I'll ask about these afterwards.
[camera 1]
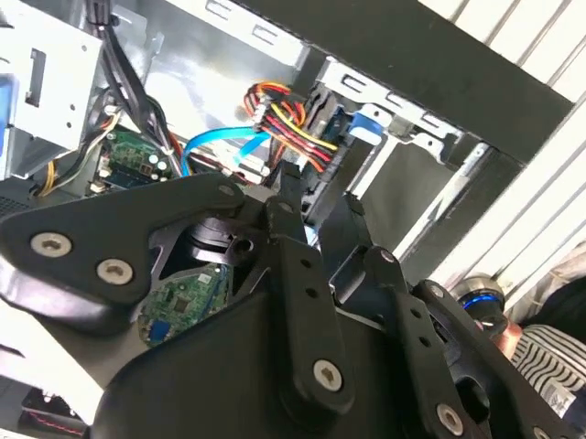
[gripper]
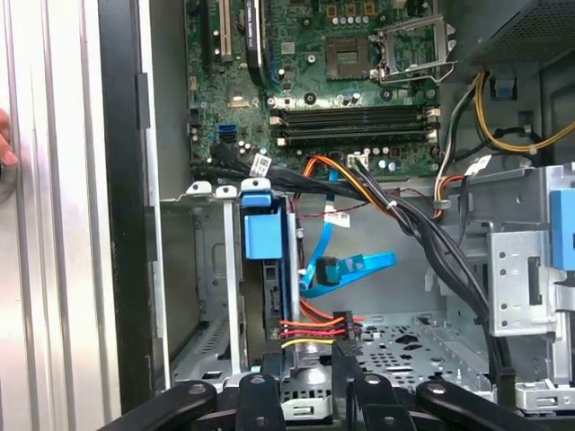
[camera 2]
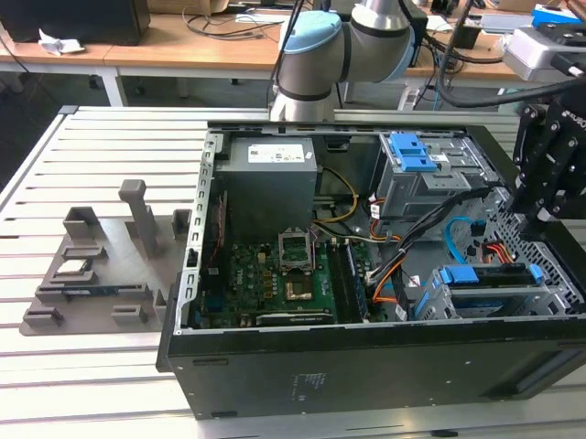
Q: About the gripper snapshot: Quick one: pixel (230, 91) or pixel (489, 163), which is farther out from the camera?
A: Pixel (230, 91)
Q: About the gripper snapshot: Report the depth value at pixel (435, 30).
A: About 33.3 centimeters
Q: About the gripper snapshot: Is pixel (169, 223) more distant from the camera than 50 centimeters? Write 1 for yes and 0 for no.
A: 0
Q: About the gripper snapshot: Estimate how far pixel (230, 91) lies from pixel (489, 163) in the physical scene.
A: About 23.9 centimeters
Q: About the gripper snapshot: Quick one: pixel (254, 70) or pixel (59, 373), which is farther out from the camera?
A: Pixel (59, 373)
